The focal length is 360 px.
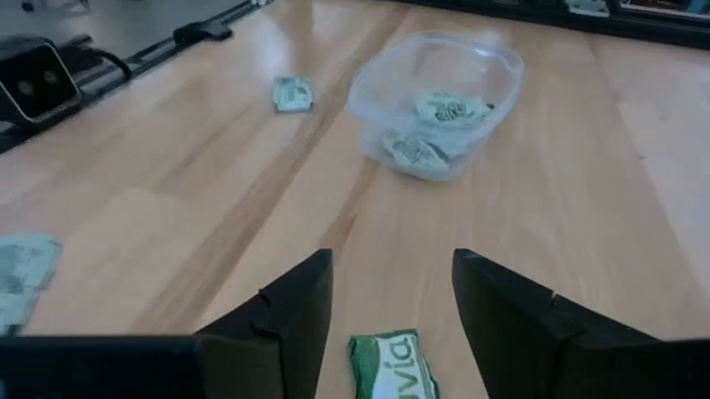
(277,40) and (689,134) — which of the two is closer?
(689,134)

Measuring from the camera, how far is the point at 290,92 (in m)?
0.299

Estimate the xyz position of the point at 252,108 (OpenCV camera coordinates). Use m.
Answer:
(-0.083, -0.075, 0.286)

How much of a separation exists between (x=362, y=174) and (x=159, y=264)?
12.6cm

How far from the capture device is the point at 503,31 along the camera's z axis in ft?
1.493

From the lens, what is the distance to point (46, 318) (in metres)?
0.152

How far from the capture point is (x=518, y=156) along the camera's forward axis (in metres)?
0.260

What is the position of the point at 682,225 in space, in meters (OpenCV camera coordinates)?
(0.200, 0.014, 0.218)

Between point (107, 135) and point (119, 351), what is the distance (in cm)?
26.8

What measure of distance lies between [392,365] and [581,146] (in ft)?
0.769

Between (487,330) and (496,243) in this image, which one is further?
(496,243)

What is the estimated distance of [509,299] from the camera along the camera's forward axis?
73 mm

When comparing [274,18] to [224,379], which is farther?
[274,18]

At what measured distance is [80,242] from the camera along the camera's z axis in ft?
0.597

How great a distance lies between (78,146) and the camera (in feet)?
0.778

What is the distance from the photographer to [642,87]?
1.181ft

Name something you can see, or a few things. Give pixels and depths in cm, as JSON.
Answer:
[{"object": "loose packet", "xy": [387, 366], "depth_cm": 14.0}]

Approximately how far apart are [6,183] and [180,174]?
96mm
